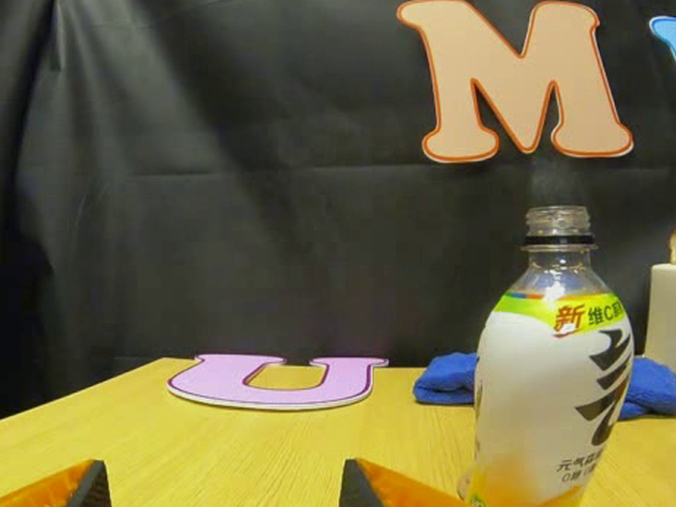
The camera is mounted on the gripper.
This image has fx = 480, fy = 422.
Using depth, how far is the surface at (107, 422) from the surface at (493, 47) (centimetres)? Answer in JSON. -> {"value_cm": 81.7}
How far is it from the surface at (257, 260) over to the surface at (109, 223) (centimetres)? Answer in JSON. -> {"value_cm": 28.0}
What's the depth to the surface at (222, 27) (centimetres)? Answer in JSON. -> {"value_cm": 78.0}
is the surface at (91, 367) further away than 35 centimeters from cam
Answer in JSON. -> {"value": true}
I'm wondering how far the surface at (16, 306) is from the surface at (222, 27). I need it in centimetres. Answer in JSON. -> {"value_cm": 70.9}
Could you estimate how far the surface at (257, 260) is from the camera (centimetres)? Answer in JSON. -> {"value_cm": 78.5}
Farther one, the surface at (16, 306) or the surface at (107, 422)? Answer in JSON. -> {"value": "surface at (16, 306)"}
